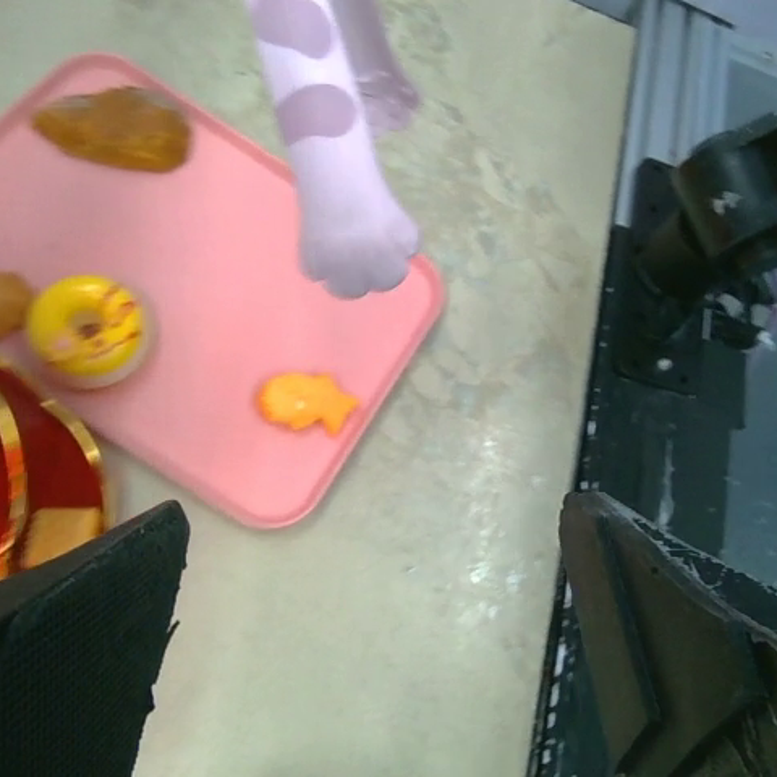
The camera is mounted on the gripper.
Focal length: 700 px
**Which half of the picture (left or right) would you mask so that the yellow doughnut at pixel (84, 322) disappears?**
left

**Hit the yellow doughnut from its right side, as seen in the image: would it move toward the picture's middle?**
no

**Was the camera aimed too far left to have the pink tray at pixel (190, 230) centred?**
no

